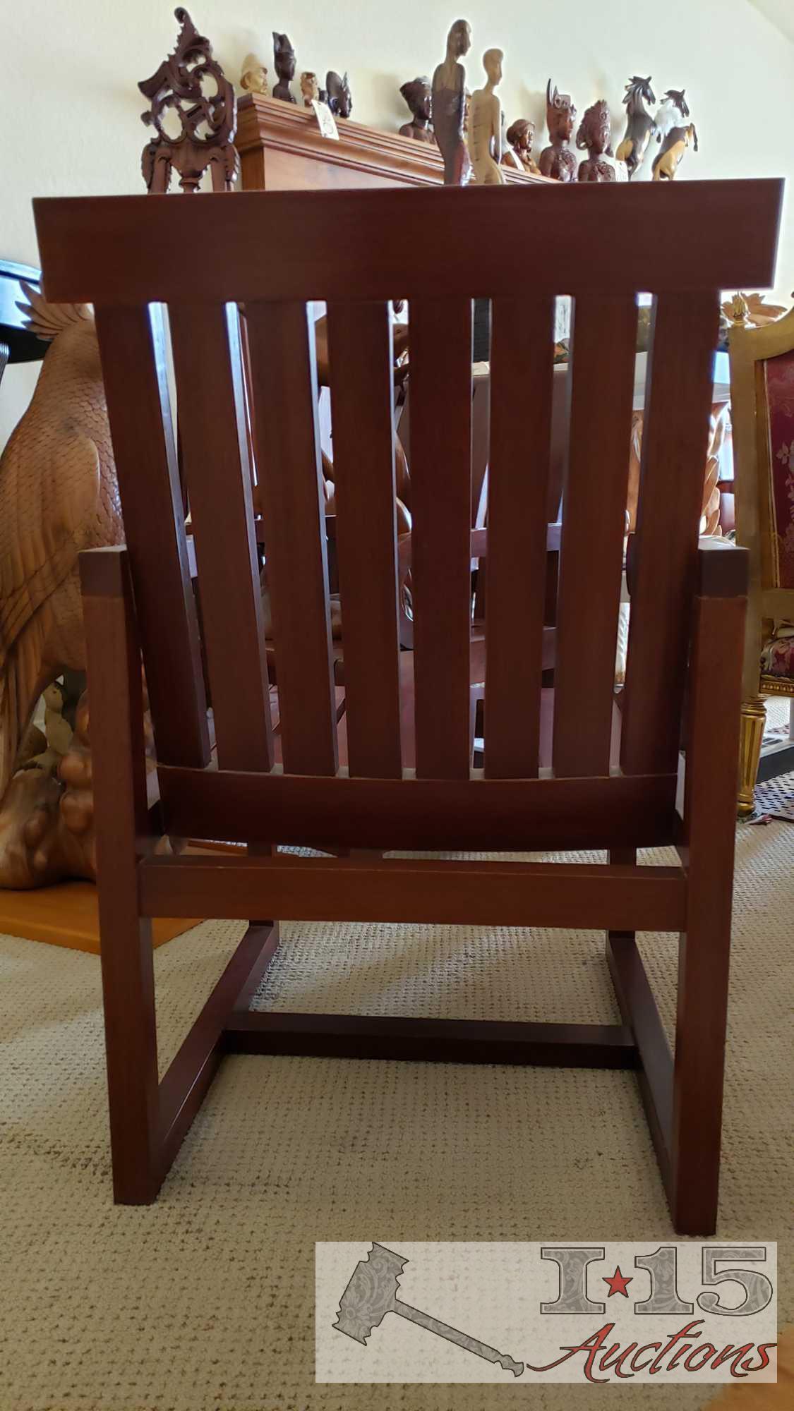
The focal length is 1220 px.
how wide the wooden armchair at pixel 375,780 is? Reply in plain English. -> It measures about 23.2 inches.
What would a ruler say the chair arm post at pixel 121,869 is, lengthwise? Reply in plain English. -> I'd guess 24.0 inches.
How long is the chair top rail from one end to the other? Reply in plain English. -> Looks like 23.5 inches.
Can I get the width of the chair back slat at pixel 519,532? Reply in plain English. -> 1.9 inches
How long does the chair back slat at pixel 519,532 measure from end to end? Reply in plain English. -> Best guess, 16.6 inches.
